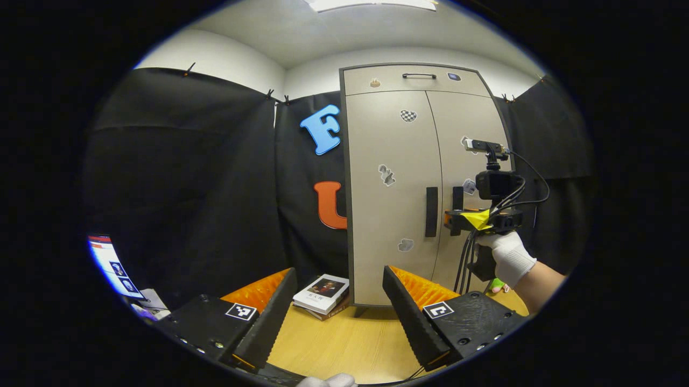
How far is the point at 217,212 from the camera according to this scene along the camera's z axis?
663 mm

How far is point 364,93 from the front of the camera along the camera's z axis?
0.440 metres

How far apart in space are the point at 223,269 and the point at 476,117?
1253 millimetres

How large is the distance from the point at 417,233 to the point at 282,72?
80.74 inches

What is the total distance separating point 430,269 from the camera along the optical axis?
1.439 feet

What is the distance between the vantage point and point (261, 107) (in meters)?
0.846

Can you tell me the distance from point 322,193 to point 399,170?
23.56 inches

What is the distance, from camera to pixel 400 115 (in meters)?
0.419

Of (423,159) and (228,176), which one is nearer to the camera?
(423,159)

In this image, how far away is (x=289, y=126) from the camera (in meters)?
0.979

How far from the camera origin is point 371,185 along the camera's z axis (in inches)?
18.11

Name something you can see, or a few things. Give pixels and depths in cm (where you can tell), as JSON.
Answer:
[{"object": "wooden table", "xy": [344, 344]}, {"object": "bar handle", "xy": [419, 74], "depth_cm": 38.3}, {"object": "dark vertical handle", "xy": [431, 212], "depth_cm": 40.2}, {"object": "lit screen", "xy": [110, 263]}, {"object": "book", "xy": [323, 293], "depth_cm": 67.6}]

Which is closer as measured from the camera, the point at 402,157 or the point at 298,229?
the point at 402,157

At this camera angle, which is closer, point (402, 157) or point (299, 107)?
point (402, 157)

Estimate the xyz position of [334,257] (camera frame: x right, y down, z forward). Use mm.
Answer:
(-49, 428, 992)

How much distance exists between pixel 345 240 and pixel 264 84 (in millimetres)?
1631

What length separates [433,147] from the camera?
0.405 metres

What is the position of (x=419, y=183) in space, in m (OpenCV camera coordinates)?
(0.204, -0.038, 0.425)
